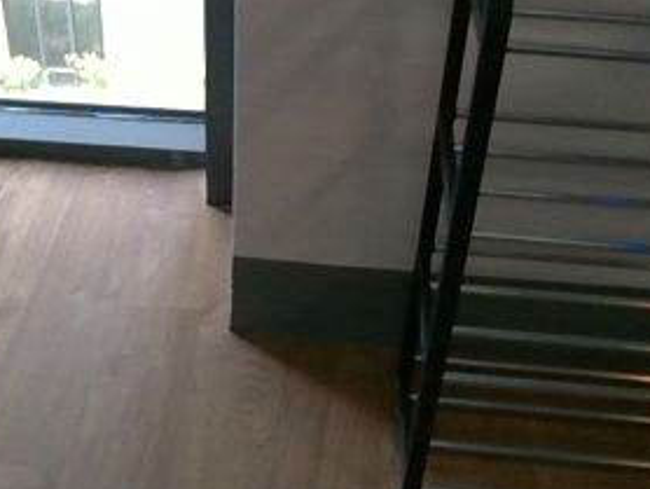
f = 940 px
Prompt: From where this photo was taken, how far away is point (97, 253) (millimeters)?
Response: I'd say 1138 millimeters.

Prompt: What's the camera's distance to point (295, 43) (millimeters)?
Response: Point (295, 43) sits about 740 millimeters away.

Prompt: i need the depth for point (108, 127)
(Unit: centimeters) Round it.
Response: That's 135 centimeters.

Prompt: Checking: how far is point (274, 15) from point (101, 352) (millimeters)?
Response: 455 millimeters

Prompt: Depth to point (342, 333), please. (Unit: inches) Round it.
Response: About 36 inches from the camera.

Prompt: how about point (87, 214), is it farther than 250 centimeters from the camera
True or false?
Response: False.

